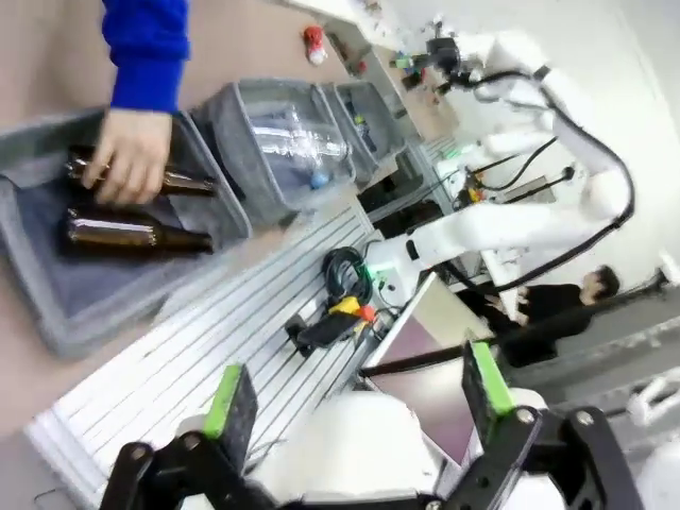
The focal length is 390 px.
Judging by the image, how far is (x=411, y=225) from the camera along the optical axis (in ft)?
8.694

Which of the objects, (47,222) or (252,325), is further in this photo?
(252,325)

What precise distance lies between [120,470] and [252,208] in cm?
51.1

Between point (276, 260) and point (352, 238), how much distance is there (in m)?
0.326

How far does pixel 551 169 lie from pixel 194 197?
2883 millimetres

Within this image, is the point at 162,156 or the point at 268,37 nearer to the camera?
the point at 162,156

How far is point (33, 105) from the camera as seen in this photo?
13.57 inches

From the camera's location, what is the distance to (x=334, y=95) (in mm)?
808

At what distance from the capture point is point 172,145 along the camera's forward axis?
0.482 m

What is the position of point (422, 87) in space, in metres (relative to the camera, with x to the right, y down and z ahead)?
(0.506, -1.080, 2.207)

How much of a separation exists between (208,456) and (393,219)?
2599mm

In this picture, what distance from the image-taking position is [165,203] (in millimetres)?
478

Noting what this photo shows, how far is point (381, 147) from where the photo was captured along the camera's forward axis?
3.553ft

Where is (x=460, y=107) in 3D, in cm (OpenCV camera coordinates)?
(98.7, -126.3, 291.6)

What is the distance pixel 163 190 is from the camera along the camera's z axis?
0.418m

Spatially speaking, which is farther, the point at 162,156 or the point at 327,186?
the point at 327,186

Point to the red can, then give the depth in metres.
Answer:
(313, 40), 0.944 metres

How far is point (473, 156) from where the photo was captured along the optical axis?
202.8cm
